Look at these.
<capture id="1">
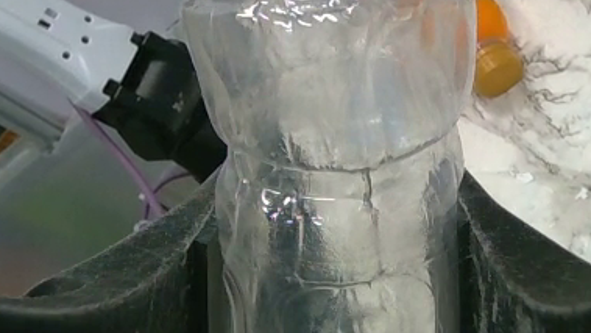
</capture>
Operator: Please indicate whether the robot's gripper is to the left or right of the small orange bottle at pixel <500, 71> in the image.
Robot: left
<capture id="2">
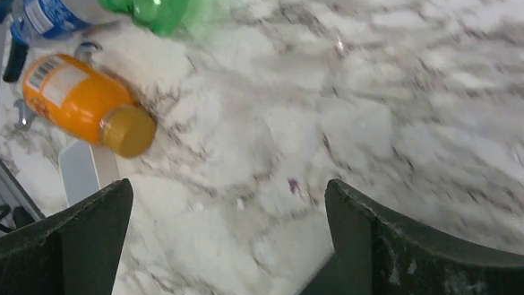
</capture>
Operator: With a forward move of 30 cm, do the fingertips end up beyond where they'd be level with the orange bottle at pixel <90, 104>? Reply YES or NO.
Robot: YES.
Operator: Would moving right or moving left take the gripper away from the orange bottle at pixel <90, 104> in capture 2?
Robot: right
